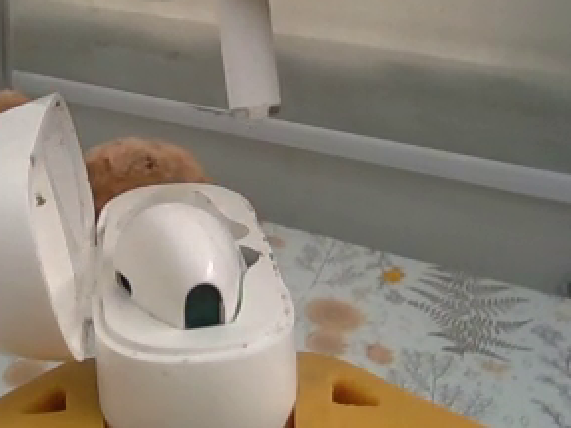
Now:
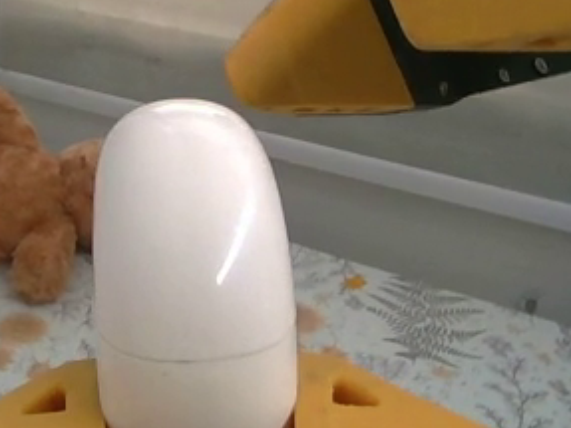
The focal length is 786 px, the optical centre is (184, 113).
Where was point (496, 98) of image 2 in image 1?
[525, 76]
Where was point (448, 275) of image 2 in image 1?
[486, 261]
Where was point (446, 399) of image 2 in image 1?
[499, 395]
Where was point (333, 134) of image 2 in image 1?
[360, 121]
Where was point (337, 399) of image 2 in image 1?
on the gripper
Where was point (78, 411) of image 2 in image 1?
on the gripper
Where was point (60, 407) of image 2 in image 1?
on the gripper
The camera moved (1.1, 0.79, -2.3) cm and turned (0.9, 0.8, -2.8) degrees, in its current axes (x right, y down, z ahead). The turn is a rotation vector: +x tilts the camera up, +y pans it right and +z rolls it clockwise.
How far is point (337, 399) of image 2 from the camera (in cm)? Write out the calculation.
Same point in image 1: it moves with the camera, so can't triangulate
Depth by eye ≈ 8.1 cm
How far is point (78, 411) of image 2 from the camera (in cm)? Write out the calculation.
Same point in image 1: it moves with the camera, so can't triangulate
Depth by eye ≈ 7.9 cm
